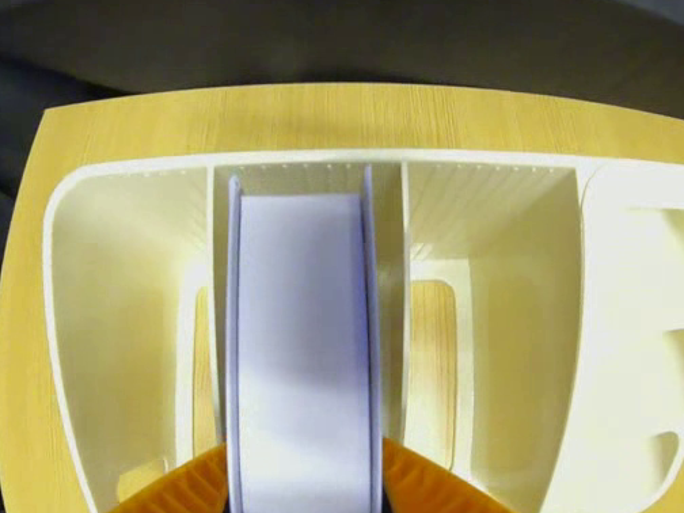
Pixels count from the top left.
From where the picture was taken, point 148,31 is about 29 centimeters away.
The distance from the camera to point 306,49 is 34 centimeters.
Going straight from point 683,208 to point 365,33 covers 27 centimeters.
